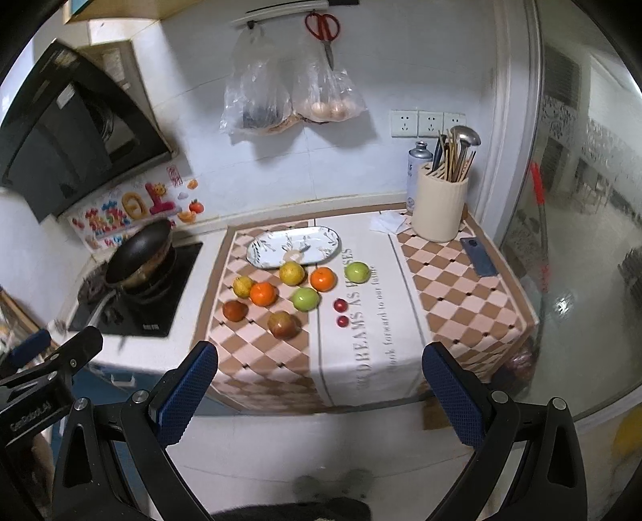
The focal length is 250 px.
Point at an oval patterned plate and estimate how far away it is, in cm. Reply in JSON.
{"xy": [313, 245], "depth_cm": 73.6}
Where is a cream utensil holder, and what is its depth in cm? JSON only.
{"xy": [440, 199], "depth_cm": 58.2}
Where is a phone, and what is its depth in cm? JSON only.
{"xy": [484, 268], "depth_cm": 58.4}
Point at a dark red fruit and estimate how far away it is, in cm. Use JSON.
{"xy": [340, 304], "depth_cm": 57.0}
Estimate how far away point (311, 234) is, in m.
0.762
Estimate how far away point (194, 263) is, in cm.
77.8
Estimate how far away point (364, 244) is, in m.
0.718
